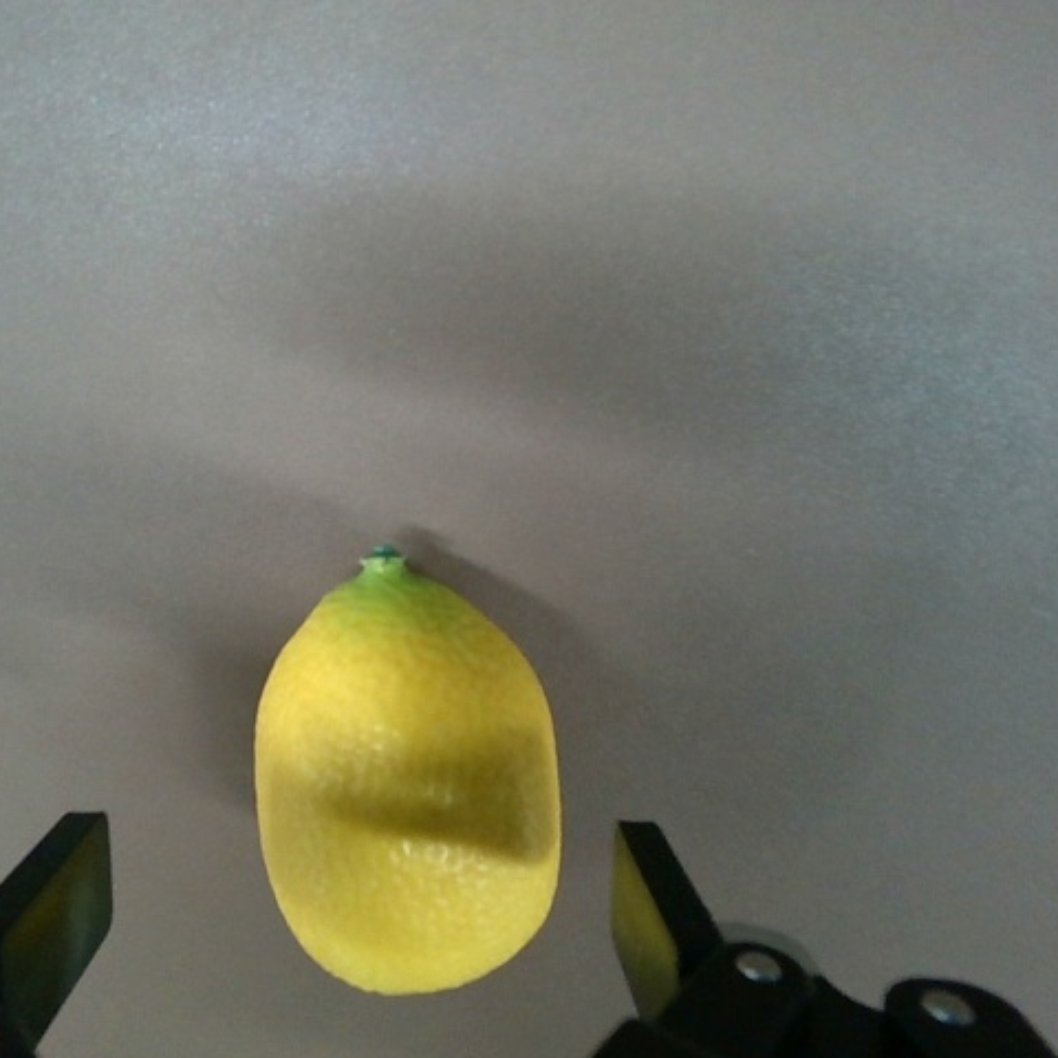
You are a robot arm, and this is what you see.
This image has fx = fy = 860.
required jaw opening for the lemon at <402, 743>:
5.8 centimetres
